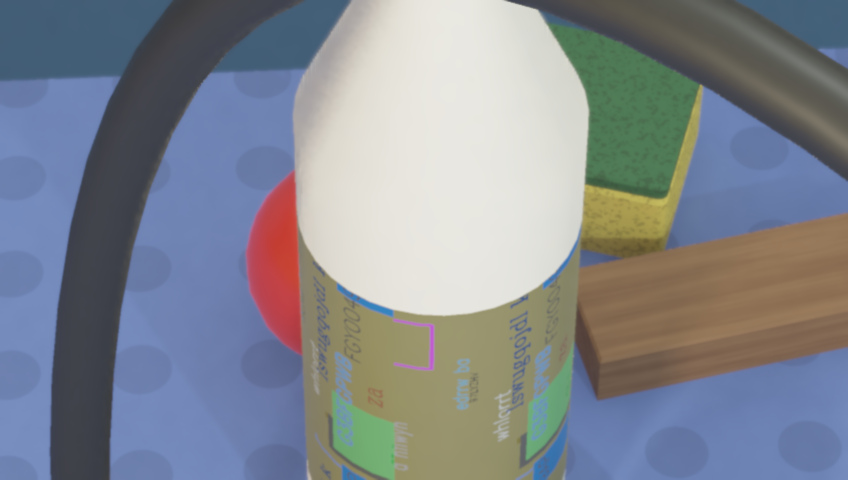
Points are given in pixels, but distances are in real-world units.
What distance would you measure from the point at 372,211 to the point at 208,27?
0.626 ft

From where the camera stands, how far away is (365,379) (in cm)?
84.3

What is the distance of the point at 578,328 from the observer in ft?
3.243

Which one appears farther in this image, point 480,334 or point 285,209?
point 285,209

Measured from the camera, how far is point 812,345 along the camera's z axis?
3.251ft

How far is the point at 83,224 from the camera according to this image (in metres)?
0.686

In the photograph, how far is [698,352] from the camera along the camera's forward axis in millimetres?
977

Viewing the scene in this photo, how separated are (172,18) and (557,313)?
0.823ft

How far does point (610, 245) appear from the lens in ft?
3.332

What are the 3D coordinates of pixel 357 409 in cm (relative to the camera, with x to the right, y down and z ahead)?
(-1.8, 4.6, 85.6)

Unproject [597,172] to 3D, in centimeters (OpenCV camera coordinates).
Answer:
(5.5, -2.1, 99.3)

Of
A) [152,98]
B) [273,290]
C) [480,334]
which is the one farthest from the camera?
[273,290]

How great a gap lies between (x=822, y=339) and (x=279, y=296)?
0.173 m

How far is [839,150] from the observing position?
50.4 cm

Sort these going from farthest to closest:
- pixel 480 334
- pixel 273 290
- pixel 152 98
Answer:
1. pixel 273 290
2. pixel 480 334
3. pixel 152 98

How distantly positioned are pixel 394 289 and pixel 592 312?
0.183 m

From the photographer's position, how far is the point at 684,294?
98.5 centimetres

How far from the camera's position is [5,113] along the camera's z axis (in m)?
1.061

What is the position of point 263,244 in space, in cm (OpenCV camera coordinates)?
(-4.9, 0.1, 96.0)

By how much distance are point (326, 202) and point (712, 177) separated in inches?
10.72

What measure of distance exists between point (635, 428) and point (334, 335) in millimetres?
168
